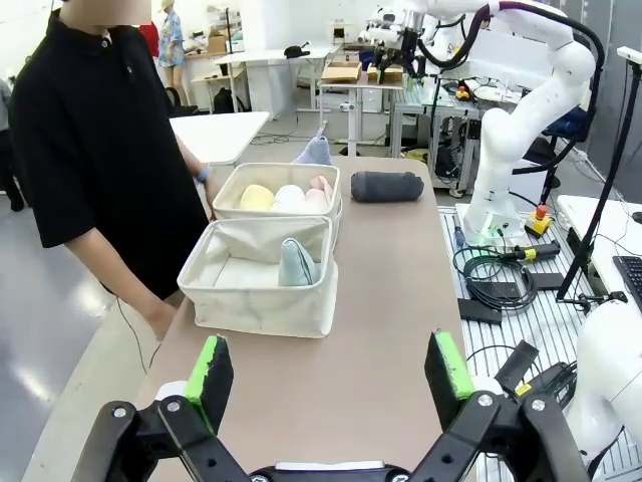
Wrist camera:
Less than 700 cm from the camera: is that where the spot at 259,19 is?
Yes.

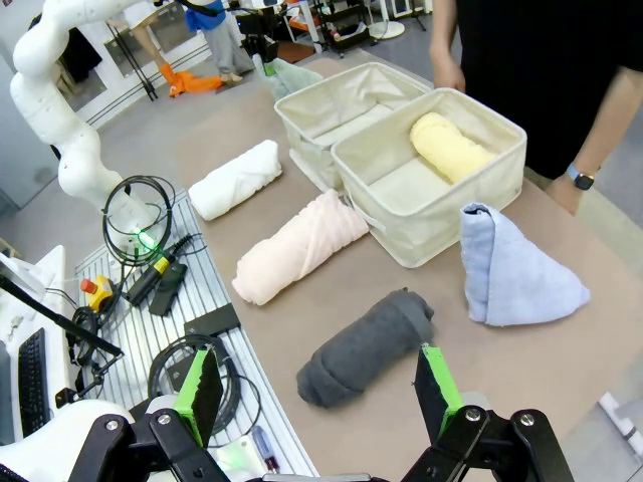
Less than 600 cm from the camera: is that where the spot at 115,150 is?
Yes.

